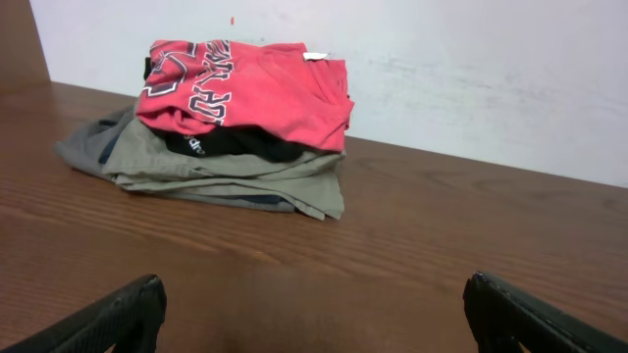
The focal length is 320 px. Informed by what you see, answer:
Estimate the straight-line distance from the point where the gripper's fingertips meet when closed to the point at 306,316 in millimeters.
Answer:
203

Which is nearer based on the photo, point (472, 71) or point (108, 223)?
point (108, 223)

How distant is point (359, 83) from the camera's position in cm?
58.5

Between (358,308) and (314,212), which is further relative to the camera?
(314,212)

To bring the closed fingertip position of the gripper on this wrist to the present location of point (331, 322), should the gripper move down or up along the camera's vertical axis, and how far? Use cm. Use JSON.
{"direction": "down", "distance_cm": 9.3}

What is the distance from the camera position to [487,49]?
53.6 centimetres

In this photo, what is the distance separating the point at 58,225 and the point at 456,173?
0.57 meters

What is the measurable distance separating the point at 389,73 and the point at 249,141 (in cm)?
32.7

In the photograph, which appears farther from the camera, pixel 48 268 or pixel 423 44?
pixel 423 44

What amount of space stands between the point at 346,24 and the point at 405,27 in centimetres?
9.9

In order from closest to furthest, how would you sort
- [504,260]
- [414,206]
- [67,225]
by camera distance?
[67,225]
[504,260]
[414,206]

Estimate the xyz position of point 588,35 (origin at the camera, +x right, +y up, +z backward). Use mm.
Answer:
(442, 230, -514)

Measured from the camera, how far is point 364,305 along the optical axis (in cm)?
29.8

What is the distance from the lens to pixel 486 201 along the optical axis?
50.1cm

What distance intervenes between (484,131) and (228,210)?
503mm

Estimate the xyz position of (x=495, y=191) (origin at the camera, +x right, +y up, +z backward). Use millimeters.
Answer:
(302, -25, -536)

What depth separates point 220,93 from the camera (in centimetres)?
35.7

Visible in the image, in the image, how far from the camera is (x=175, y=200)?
38.0 centimetres

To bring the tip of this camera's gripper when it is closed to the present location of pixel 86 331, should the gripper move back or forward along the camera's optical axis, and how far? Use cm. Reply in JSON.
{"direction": "back", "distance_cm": 3.2}

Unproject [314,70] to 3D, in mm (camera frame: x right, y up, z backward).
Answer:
(-3, 135, -403)

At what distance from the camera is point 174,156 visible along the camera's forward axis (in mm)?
350

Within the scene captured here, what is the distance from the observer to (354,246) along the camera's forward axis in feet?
1.19

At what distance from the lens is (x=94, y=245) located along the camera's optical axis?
30.3cm

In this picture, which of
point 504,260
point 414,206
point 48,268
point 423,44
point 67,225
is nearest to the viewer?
point 48,268

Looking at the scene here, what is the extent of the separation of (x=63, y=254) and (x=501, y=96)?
67.1cm

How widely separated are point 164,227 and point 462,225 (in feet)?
1.23

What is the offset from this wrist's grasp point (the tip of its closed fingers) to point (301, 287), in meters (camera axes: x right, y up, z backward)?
(-0.013, -0.072, -0.208)
